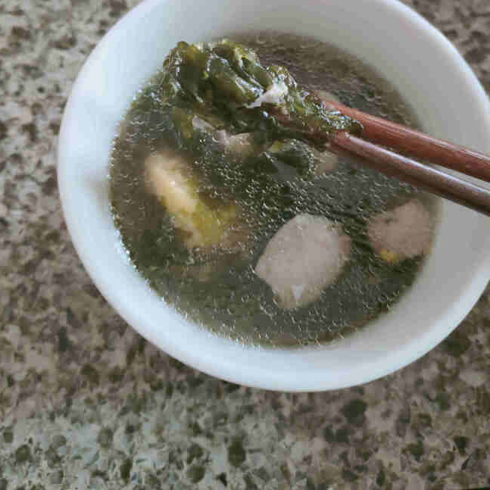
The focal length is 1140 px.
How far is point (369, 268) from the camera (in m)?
0.31
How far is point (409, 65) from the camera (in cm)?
31.4
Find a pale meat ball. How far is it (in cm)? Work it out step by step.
Pixel: (304, 259)
Edge pixels: (274, 292), (335, 223)
Size in the image = √((335 − 274)² + (292 − 223)²) = 92 px
Physical size ≈ 2.5 cm
Distance = focal length × physical size ÷ size in the image = 1140 × 2.5 ÷ 92 = 31.0 cm
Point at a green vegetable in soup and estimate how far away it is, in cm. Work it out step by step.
Pixel: (243, 96)
Edge pixels: (164, 70), (357, 132)
Size in the image = √((357 − 164)² + (132 − 70)²) = 203 px
Physical size ≈ 5.2 cm
Distance = focal length × physical size ÷ size in the image = 1140 × 5.2 ÷ 203 = 29.2 cm
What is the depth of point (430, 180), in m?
0.28
